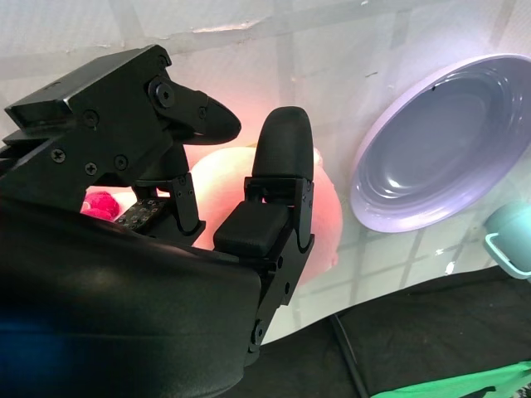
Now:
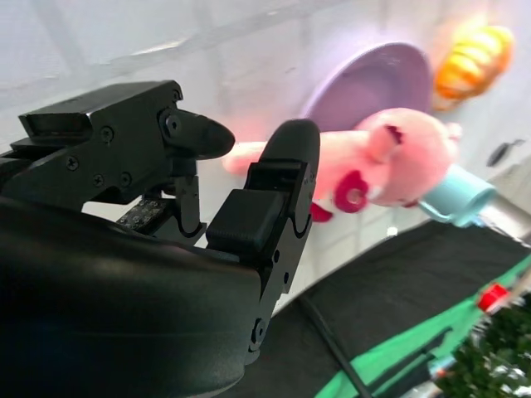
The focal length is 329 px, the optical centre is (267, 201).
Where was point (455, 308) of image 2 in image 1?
[504, 368]
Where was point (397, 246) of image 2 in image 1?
[448, 284]
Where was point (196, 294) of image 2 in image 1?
on the gripper
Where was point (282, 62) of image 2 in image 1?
[364, 63]
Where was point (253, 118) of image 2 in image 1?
[318, 122]
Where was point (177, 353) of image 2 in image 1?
on the gripper
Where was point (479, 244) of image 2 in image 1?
out of view
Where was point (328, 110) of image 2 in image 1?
[406, 127]
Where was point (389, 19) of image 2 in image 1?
[508, 27]
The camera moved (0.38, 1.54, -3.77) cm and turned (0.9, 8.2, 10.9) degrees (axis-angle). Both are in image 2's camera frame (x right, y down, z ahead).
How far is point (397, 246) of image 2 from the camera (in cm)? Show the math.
Match in image 1: (448, 284)
Lens distortion: small
Without the rotation = (448, 284) rotated by (-0.9, -8.2, -10.9) degrees = (403, 255)
Shift in y = 255 − 246 = 9 px, too small to triangulate
Estimated depth ≈ 90.9 cm
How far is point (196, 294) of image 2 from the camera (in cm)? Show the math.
Match in image 1: it moves with the camera, so can't triangulate
Estimated depth ≈ 7.0 cm
